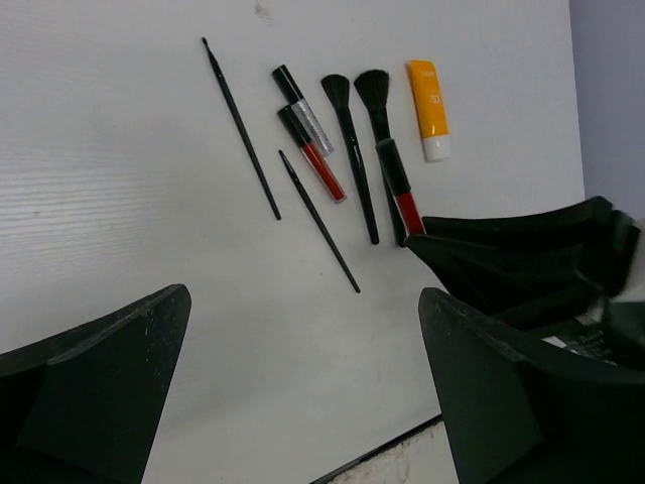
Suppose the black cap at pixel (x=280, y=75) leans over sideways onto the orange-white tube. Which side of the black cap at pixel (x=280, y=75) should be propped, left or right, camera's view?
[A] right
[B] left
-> A
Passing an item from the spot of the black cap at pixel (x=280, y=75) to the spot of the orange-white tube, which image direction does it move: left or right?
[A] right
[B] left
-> A
